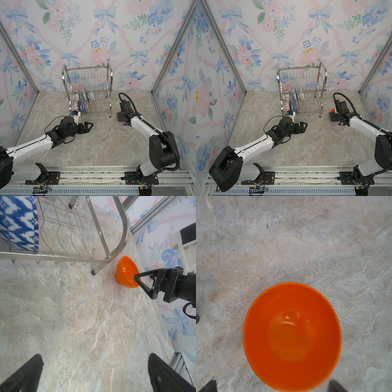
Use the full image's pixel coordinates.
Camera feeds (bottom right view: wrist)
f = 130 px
Query: In the direction the fingers point, how far is the plain orange bowl at pixel [291, 337] ahead of the jaws?
Result: 8.7 centimetres
Query: how far left or right do the fingers have to go to be in line with the plain orange bowl at pixel [291, 337]
Result: right: 2.2 centimetres
